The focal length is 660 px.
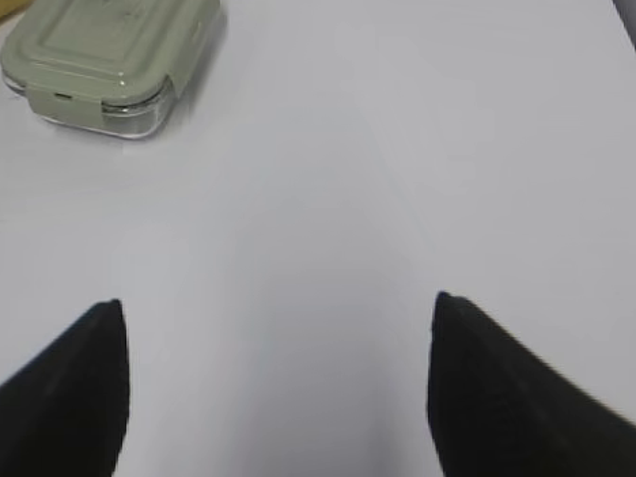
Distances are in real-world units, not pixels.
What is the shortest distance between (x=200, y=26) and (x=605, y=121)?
28.4 centimetres

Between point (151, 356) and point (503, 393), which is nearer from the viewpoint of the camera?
point (503, 393)

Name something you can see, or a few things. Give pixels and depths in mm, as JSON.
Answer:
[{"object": "box", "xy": [114, 31], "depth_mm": 401}]

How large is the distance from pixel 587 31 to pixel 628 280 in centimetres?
21.7

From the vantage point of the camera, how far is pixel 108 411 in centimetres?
10.6

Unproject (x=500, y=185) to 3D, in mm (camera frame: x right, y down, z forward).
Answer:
(117, -34, 436)

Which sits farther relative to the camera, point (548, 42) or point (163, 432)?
point (548, 42)

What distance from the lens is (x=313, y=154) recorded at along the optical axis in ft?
1.433

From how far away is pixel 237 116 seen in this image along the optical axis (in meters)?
0.448

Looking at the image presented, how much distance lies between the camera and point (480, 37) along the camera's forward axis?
1.665ft

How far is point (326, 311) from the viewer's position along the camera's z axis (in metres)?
0.379

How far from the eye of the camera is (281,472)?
1.092ft

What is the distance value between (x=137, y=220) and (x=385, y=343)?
16.3 cm

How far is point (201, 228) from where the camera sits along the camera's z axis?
400 millimetres

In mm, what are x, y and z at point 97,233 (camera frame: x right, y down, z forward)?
(-132, -3, 393)

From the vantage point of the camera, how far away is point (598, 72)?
1.628ft

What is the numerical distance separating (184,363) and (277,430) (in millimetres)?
61
